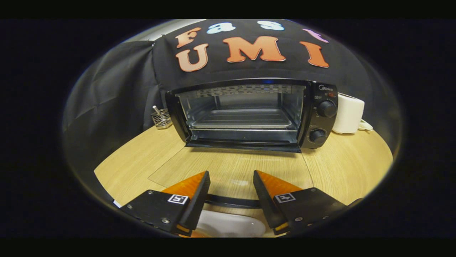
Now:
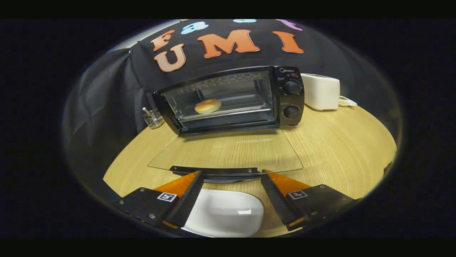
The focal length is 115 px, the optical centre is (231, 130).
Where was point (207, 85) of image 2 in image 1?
[228, 91]
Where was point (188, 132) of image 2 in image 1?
[197, 142]
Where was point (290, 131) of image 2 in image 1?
[309, 155]
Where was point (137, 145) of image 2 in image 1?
[140, 142]
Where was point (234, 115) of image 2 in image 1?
[255, 131]
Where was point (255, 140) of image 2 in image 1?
[272, 162]
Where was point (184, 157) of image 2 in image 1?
[188, 167]
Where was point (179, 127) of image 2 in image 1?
[188, 134]
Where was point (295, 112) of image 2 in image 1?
[322, 137]
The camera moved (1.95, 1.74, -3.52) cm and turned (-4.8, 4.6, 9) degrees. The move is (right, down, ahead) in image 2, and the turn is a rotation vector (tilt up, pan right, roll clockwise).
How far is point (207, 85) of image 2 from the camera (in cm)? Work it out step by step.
Match in image 1: (228, 91)
Lens distortion: too large to triangulate
Estimated depth ≈ 28.2 cm
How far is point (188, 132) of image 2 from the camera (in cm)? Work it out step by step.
Match in image 1: (197, 142)
Lens distortion: small
Corrected for the turn = (197, 142) rotated by (4.8, -4.6, -9) degrees = (189, 139)
Disparity in y = 139 - 132 = 7 px, too small to triangulate
Estimated depth ≈ 33.5 cm
